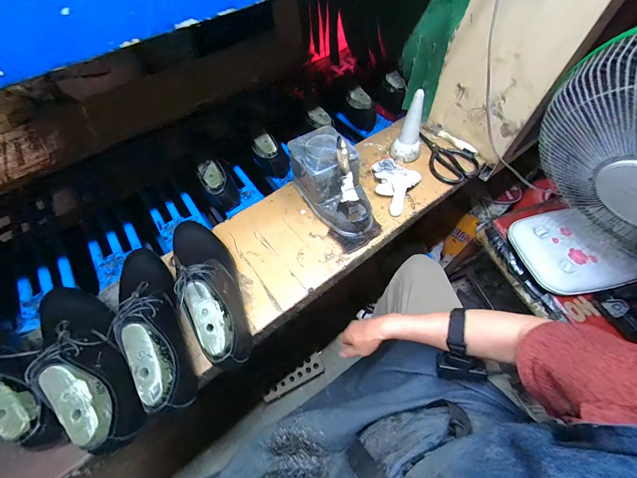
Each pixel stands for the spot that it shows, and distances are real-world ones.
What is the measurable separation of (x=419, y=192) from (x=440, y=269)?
0.191 meters

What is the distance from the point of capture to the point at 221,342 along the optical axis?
1.176 ft

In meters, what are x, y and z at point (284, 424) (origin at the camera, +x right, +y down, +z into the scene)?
(-0.067, 0.365, 0.524)

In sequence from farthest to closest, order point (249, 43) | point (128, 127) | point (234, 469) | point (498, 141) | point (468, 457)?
point (128, 127) > point (249, 43) > point (498, 141) > point (234, 469) > point (468, 457)

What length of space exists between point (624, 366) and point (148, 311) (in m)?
0.515

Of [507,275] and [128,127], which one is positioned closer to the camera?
[507,275]

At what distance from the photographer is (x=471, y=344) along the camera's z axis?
1.281ft

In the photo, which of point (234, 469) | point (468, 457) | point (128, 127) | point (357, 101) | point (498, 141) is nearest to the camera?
point (468, 457)

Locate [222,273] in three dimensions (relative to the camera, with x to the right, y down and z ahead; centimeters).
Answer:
(-15.8, 5.7, 43.9)

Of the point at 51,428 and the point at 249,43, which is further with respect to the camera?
the point at 249,43

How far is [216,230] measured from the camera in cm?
54.6

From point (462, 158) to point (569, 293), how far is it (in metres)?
0.392

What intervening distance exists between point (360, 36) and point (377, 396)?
2.835 feet

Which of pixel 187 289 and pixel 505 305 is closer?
pixel 187 289

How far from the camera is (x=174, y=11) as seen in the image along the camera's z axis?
0.873ft

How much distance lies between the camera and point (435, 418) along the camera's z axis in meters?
0.378

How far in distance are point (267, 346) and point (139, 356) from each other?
67.3cm

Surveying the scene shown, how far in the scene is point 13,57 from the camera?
0.225 m

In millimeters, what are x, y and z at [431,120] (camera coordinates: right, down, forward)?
(279, -293, 657)

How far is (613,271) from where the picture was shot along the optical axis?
1.971ft

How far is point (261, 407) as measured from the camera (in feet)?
3.059

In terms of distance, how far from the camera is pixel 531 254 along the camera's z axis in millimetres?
637

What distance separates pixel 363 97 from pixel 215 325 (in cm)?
61.3
